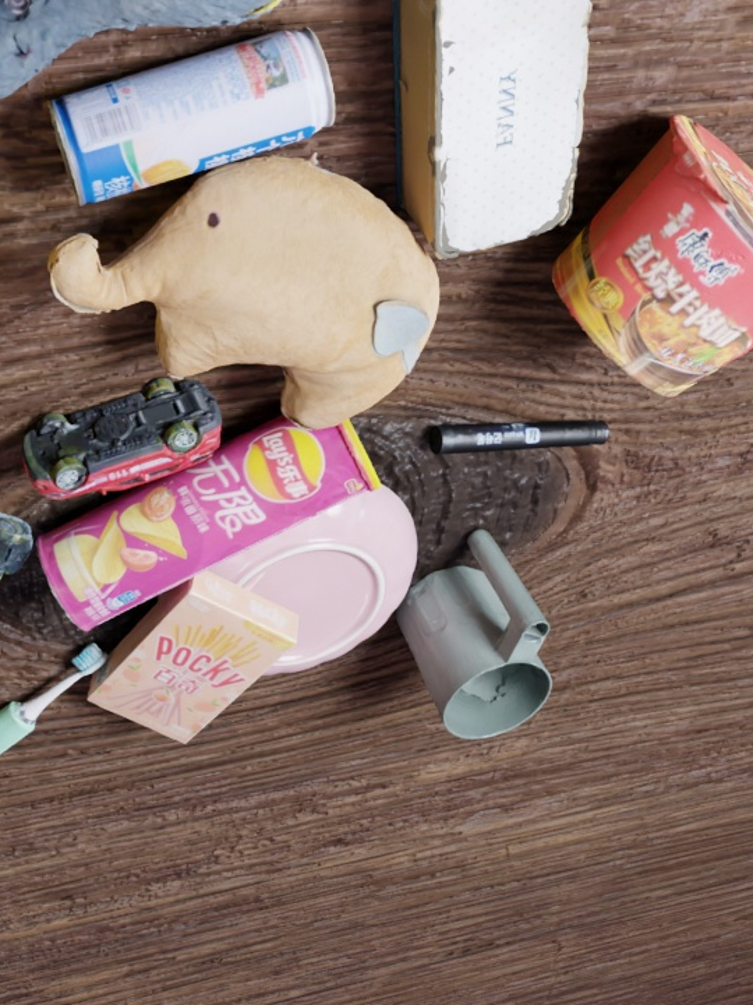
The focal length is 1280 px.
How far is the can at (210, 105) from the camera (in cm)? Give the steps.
Edges: (61, 152), (330, 72)
Physical span parallel to the image plane: about 13.9 cm
Span in the image = sqrt((330 - 61)^2 + (152 - 72)^2) = 281 px
Depth = focal length * physical span / span in the image = 1280 * 13.9 / 281 = 63.3 cm
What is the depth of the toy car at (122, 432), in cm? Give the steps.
Edges: (28, 469), (220, 409)
Physical span parallel to the image plane: about 12.0 cm
Span in the image = sqrt((220 - 28)^2 + (469 - 409)^2) = 201 px
Depth = focal length * physical span / span in the image = 1280 * 12.0 / 201 = 76.4 cm
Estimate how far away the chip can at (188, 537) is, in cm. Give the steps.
Edges: (49, 587), (358, 439)
Physical span parallel to the image plane: about 21.6 cm
Span in the image = sqrt((358 - 49)^2 + (587 - 439)^2) = 343 px
Depth = focal length * physical span / span in the image = 1280 * 21.6 / 343 = 80.6 cm
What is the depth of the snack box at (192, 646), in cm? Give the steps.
Edges: (126, 718), (255, 594)
Physical span parallel to the image plane: about 12.5 cm
Span in the image = sqrt((255 - 126)^2 + (718 - 594)^2) = 179 px
Depth = focal length * physical span / span in the image = 1280 * 12.5 / 179 = 89.4 cm
